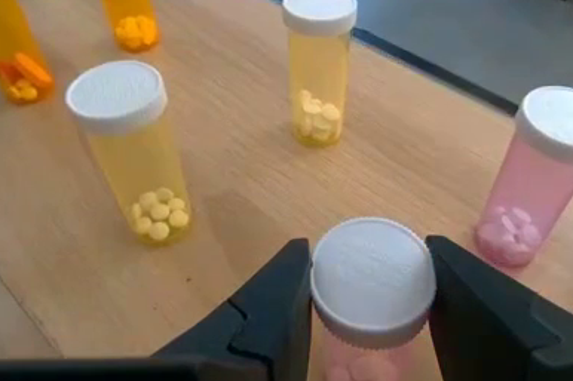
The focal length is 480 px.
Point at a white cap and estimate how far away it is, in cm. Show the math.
Location: (373, 272)
Endpoints: (372, 218), (372, 347)
Size in the image = 347 - 218 = 129 px
Actual size ≈ 2.6 cm
Depth = focal length · actual size / size in the image = 480 · 2.6 / 129 = 9.7 cm
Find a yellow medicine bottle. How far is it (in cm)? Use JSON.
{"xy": [116, 95], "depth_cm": 13.3}
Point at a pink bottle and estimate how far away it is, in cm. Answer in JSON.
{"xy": [564, 138], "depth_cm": 12.4}
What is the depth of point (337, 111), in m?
0.202
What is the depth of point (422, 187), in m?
0.197
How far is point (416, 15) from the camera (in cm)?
221.8
